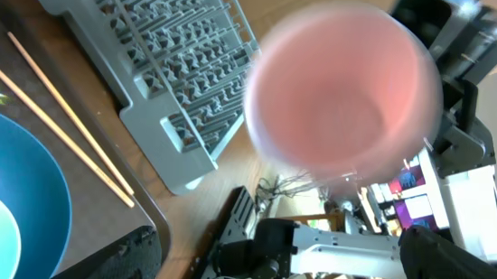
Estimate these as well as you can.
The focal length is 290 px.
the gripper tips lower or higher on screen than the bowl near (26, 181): Lower.
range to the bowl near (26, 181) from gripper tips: 31.1 centimeters.
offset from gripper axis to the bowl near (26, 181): 24.7 centimeters left, then 9.2 centimeters down.
